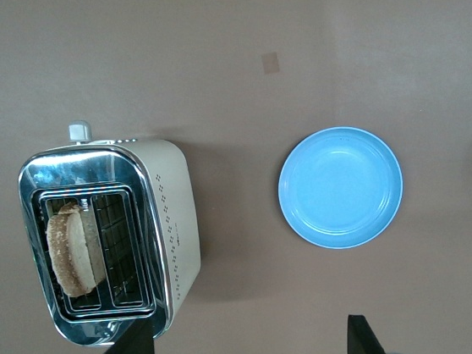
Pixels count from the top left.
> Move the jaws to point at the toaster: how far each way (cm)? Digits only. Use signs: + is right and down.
[-15, -6]
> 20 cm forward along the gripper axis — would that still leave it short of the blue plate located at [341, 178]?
yep
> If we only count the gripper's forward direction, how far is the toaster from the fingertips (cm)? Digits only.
20
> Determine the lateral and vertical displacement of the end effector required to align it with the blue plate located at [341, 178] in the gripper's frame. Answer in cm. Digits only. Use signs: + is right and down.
[12, -6]
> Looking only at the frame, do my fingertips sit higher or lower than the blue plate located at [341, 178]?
lower
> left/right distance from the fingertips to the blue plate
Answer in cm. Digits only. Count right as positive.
12
